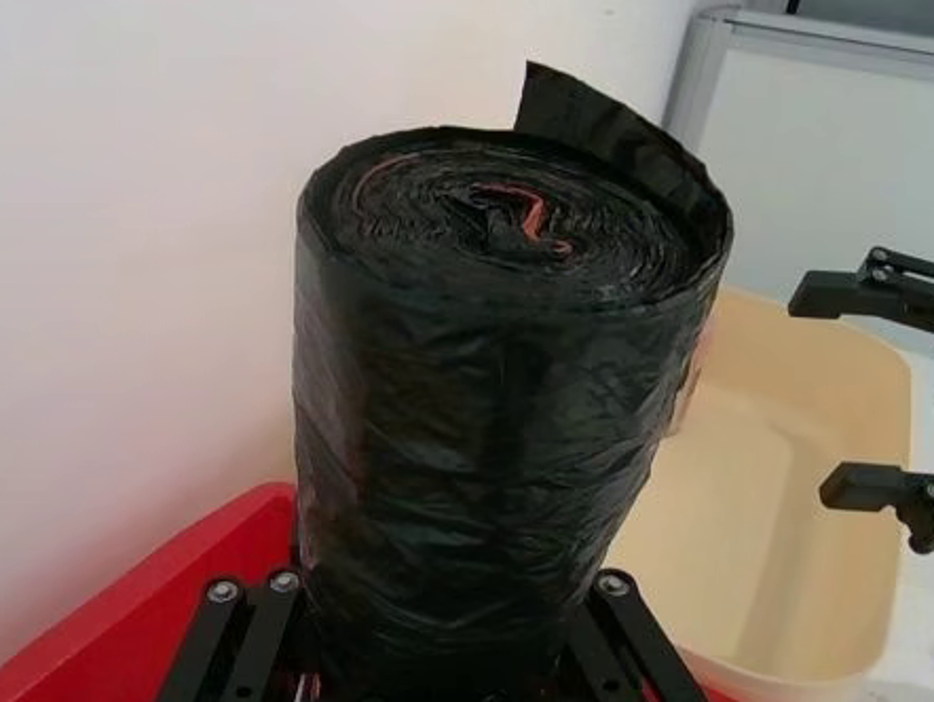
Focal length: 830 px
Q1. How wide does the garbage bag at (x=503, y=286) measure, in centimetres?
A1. About 4.6 cm.

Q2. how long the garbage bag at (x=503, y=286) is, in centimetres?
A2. About 9.2 cm.

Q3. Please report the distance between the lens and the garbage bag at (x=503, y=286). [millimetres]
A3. About 85 mm.

